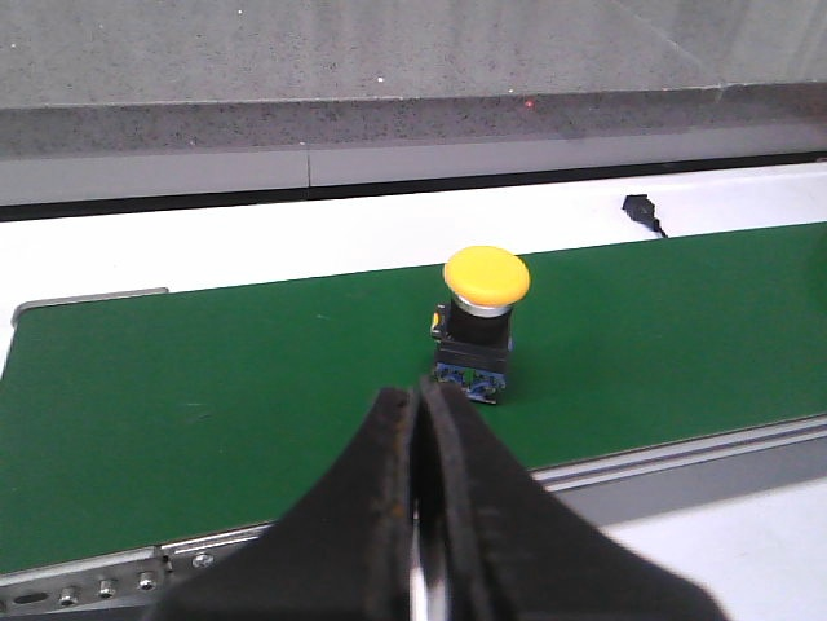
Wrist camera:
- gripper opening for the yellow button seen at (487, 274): 39 mm
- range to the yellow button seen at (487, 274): 288 mm
